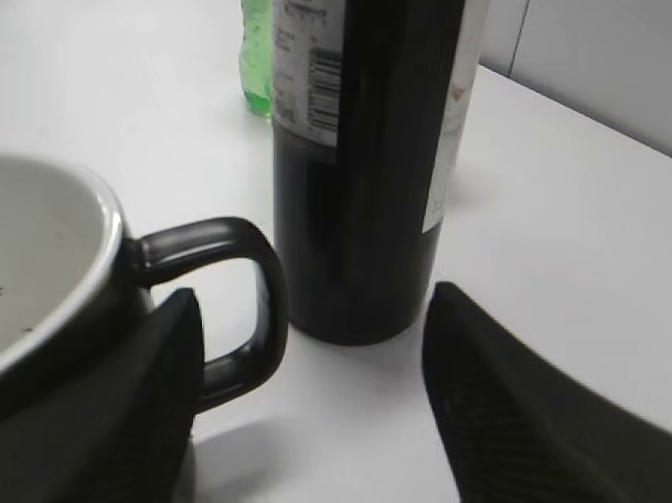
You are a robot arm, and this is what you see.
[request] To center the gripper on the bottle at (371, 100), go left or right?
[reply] Right.
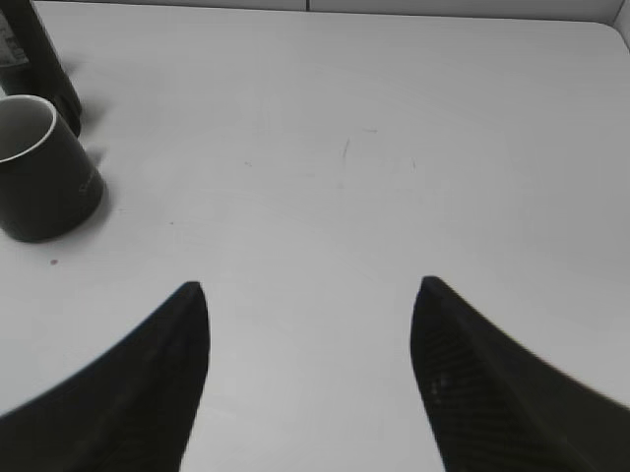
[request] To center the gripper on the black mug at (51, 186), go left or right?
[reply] Left.
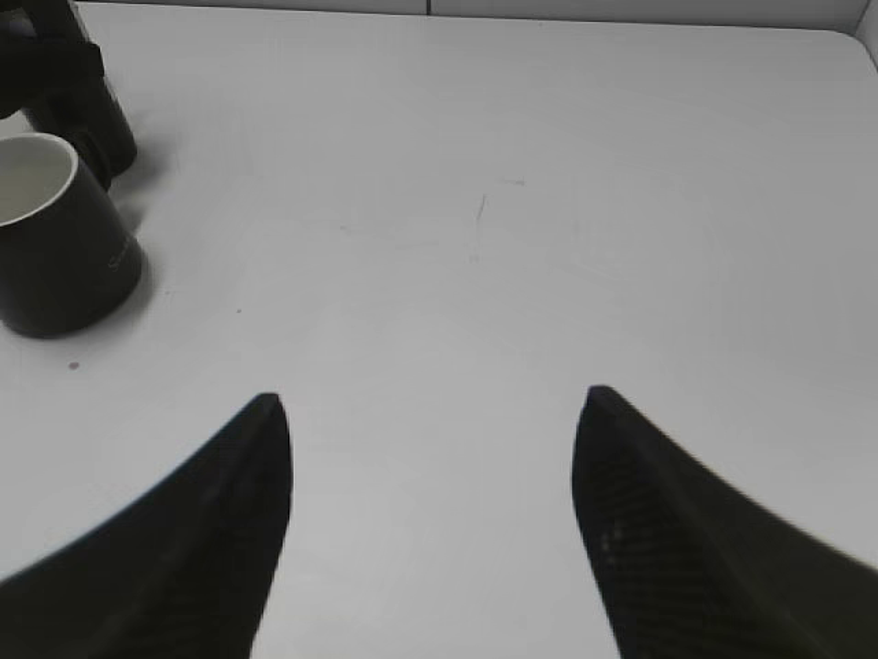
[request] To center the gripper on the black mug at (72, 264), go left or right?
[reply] Left.
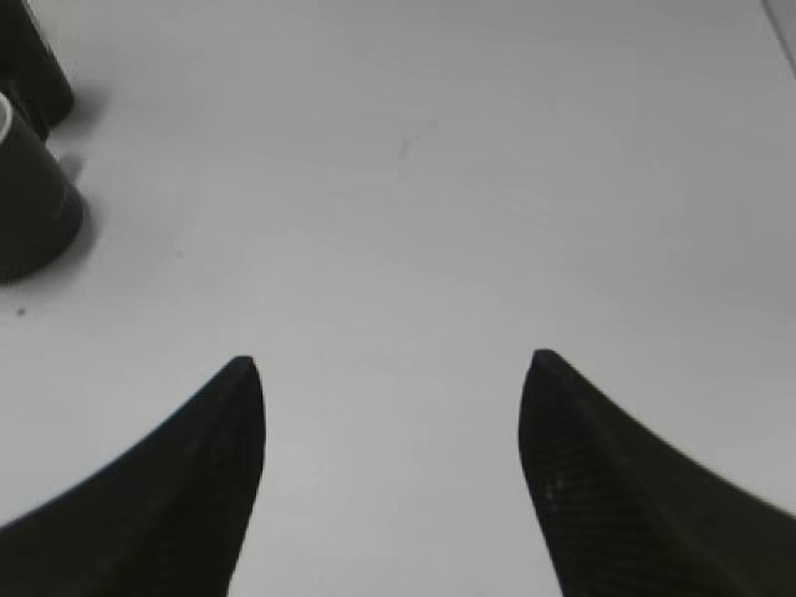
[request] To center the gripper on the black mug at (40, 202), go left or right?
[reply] Left.
